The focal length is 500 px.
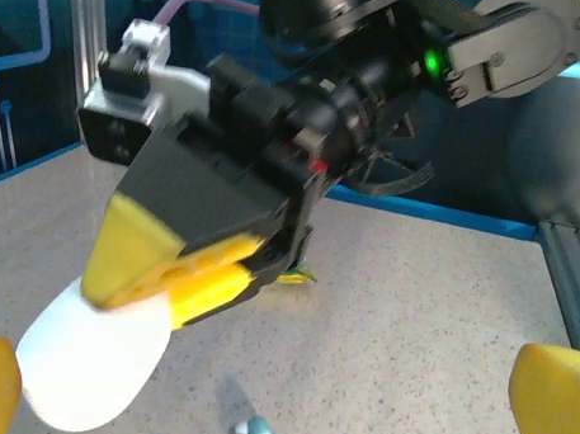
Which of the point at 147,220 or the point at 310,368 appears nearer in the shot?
the point at 147,220

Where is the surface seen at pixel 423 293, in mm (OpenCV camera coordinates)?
(135, 78, 519)

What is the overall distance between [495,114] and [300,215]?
21.78 inches

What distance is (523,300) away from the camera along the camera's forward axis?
52.9 centimetres

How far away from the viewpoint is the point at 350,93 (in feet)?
0.755

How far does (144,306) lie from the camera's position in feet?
0.585

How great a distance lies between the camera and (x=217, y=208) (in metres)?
0.176

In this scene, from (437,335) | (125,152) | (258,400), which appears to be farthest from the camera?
(437,335)

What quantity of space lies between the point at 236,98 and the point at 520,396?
135 millimetres

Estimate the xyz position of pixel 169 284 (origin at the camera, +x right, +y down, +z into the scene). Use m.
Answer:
(-0.044, 0.025, 0.181)

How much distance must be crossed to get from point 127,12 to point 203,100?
2.095 feet

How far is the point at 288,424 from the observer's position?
35.9cm

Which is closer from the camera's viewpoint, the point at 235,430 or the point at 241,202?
the point at 241,202

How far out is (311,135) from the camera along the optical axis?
0.186m

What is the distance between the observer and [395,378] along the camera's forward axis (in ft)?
1.344

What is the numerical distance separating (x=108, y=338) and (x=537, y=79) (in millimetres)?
219

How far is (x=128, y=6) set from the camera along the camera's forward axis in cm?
75.7

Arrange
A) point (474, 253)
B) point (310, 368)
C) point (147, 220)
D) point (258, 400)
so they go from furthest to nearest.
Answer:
point (474, 253)
point (310, 368)
point (258, 400)
point (147, 220)

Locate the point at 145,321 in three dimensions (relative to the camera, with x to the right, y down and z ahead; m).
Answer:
(-0.051, 0.037, 0.175)

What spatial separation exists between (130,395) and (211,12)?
67.1 centimetres

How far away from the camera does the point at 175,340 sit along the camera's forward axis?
1.376ft

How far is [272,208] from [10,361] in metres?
0.106

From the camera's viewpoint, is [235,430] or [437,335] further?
[437,335]
